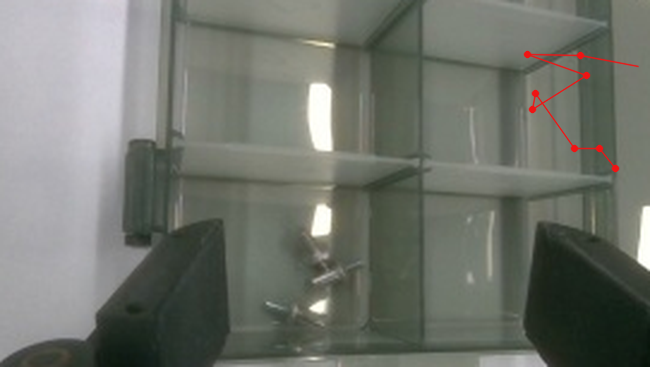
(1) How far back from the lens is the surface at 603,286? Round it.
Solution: 7 cm
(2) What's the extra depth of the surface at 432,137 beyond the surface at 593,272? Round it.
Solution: 10 cm
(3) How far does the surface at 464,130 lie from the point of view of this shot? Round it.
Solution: 18 cm
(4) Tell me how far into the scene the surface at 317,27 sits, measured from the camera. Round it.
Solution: 16 cm
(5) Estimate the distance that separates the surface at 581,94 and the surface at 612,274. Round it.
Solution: 11 cm
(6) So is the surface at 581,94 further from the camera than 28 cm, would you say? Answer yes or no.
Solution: No
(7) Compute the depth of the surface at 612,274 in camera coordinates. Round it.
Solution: 7 cm
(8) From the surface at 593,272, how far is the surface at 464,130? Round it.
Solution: 11 cm
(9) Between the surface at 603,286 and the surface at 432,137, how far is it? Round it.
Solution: 11 cm
